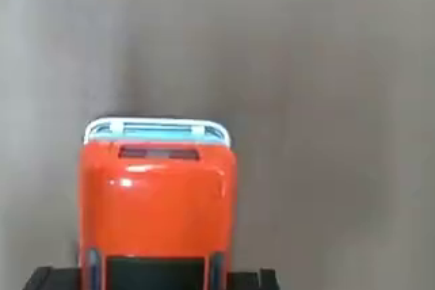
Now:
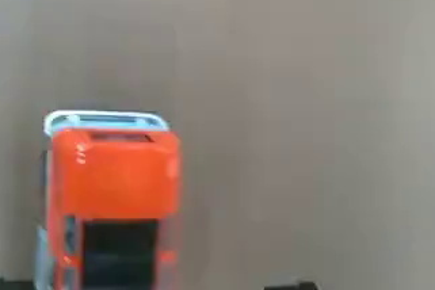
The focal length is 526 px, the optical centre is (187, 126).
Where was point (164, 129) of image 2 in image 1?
moved
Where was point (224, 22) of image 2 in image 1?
[343, 180]
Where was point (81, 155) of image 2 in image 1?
moved
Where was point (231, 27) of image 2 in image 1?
[351, 186]
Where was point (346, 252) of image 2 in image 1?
out of view
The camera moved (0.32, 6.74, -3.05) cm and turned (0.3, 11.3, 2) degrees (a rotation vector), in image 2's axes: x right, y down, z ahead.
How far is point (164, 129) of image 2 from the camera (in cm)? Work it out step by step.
Match in image 1: it moved, so can't triangulate
Estimated depth ≈ 19.4 cm
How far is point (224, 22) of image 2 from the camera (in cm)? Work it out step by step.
Match in image 1: (343, 180)
Lens distortion: small
Corrected for the turn = (343, 180) rotated by (-0.3, -11.3, -2) degrees = (237, 177)
Parallax in y = 177 − 22 = 155 px
Pixels from centre = 177 − 126 = 51 px
Depth = (focal length × move down − pixels from centre × move ahead) / parallax = (526 × 6.74 − 51 × (-3.05)) / 155 = (3545.24 − (-155.55)) / 155 = 3700.79 / 155 = 23.9 cm
